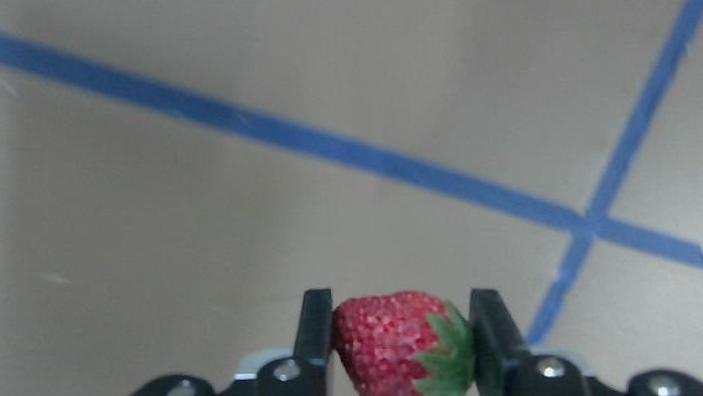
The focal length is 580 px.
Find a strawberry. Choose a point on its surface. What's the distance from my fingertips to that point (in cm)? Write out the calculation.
Where the fingertips would meet: pixel (402, 324), depth: about 15.9 cm
Strawberry: pixel (402, 345), depth: about 13.5 cm
Forward = object depth - fingertip depth = 13.5 - 15.9 = -2.4 cm
Right of the fingertips: about -0.2 cm
Down from the fingertips: about -0.1 cm
Total distance = sqrt(forward^2 + right^2 + down^2) = sqrt((-2.4)^2 + (-0.2)^2 + (-0.1)^2) = 2.4 cm
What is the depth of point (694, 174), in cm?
23.5
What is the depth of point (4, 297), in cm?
21.1
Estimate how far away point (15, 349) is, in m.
0.22
